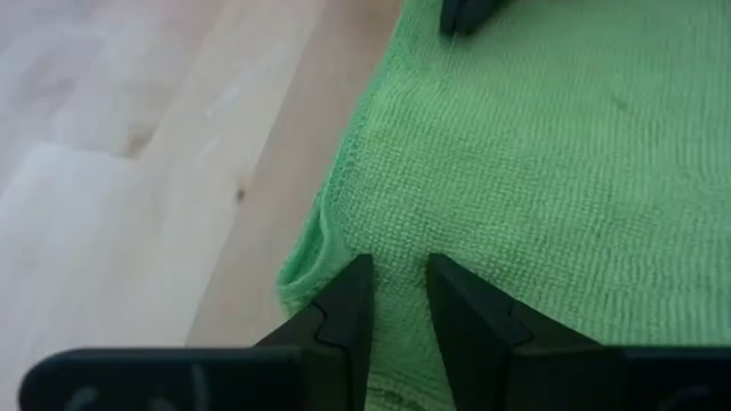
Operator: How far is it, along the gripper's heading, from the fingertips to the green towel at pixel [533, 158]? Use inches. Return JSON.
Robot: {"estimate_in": 0.8}
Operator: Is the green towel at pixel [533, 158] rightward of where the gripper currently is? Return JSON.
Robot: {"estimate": true}
